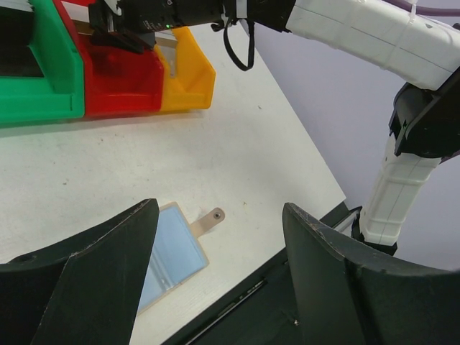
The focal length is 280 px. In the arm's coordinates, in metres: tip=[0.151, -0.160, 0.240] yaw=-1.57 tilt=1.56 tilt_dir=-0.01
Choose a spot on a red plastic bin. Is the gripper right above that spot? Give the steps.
Red plastic bin: pixel (123, 80)
Where the gripper would land: (85, 297)
Error right in the picture ≈ -0.048 m, ignoring height (the point only appears right of the landing spot because of the viewpoint)
Error up in the picture ≈ 0.322 m
Picture right, in the arm's axes = (cos(yaw), sin(yaw)) = (cos(-1.57), sin(-1.57)) = (0.001, -1.000)
Picture up, in the arm's axes = (-sin(yaw), cos(yaw)) = (1.000, 0.001)
Move = error right × picture right + error up × picture up = -0.048 × (0.001, -1.000) + 0.322 × (1.000, 0.001) = (0.322, 0.048) m
Target = tip + move = (0.151, -0.160) + (0.322, 0.048) = (0.473, -0.112) m
Length of the move = √(0.322² + 0.048²) = 0.326 m
Lined up (within 0.02 m)? 0.326 ≥ 0.02, so no
